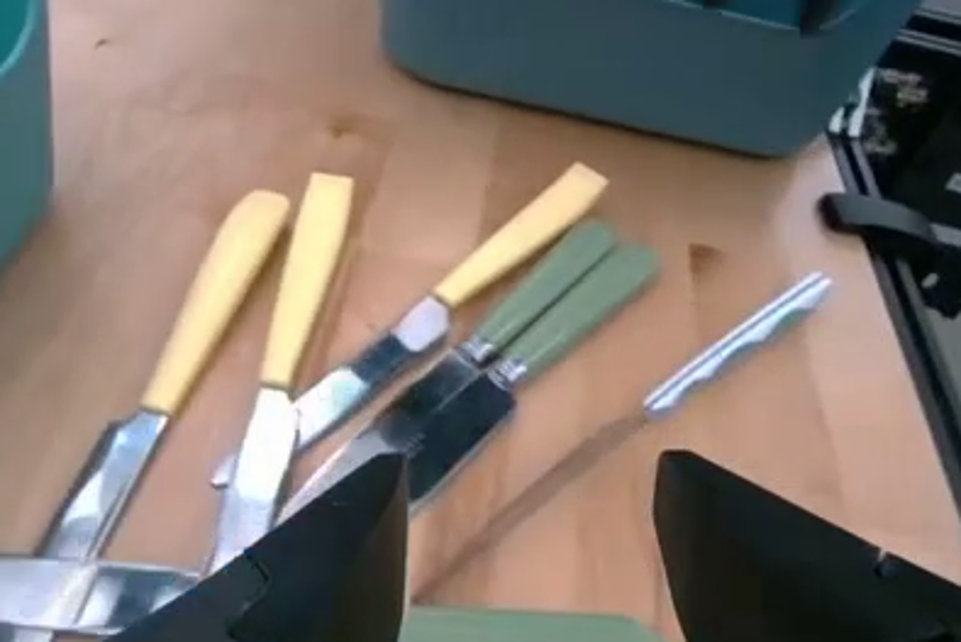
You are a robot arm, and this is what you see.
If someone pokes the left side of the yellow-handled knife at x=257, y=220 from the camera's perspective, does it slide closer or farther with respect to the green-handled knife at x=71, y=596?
Farther
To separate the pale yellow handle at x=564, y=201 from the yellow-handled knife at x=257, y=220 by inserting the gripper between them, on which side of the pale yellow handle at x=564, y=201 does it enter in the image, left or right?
Left
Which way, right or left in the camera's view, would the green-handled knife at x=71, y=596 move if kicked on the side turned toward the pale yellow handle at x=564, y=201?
Left
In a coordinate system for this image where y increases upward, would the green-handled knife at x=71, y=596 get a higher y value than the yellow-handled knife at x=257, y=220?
No
